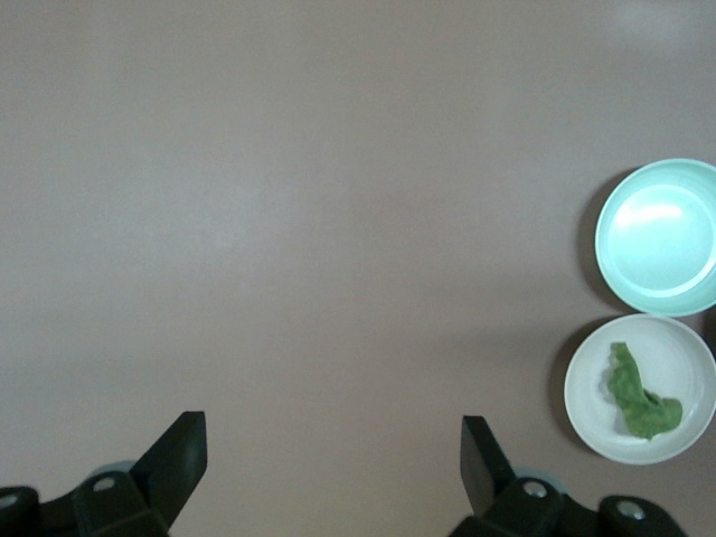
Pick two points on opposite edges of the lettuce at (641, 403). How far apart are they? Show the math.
Actual size ≈ 10.7 cm
Opposite edges: (609, 368), (666, 431)
Apparent size = √((666 − 609)² + (431 − 368)²) = 85 px
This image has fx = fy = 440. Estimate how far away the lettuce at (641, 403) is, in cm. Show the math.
Distance from the camera = focal length × actual size / apparent size = 440 × 10.7 / 85 = 55.4 cm
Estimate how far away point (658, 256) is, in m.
0.560
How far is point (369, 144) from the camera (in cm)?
56.6
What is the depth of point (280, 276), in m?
0.579
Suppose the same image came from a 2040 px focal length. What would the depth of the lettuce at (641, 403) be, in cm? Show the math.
Distance from the camera = focal length × actual size / apparent size = 2040 × 10.7 / 85 = 256.8 cm
